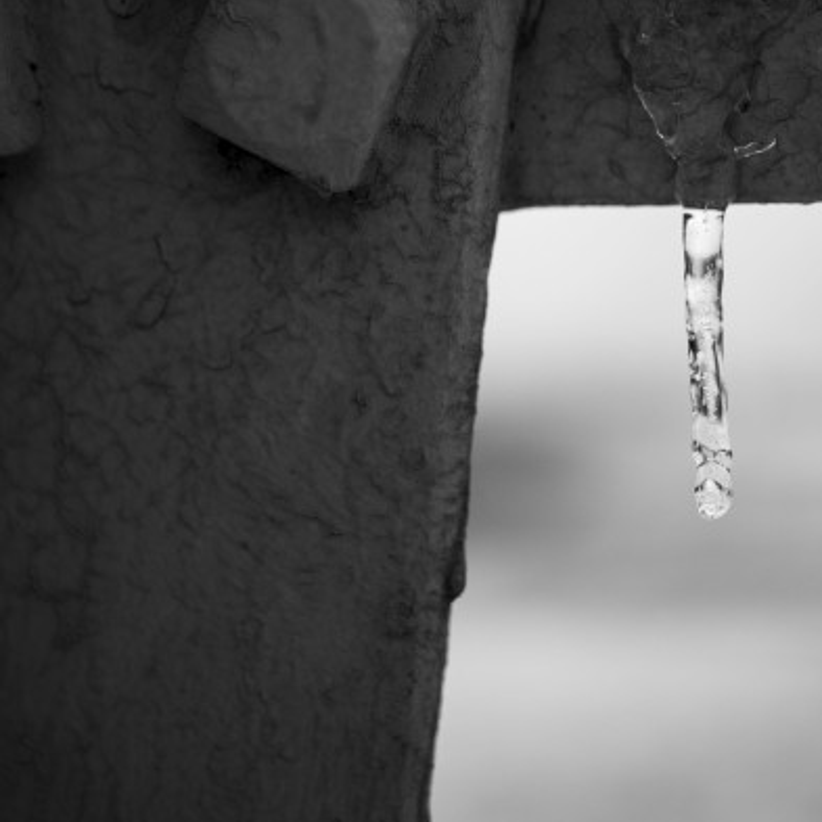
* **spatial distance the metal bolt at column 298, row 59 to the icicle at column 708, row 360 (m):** 0.079
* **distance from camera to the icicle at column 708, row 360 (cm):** 30.7
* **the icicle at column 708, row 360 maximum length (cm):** 4.6
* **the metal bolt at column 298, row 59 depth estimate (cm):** 27.2
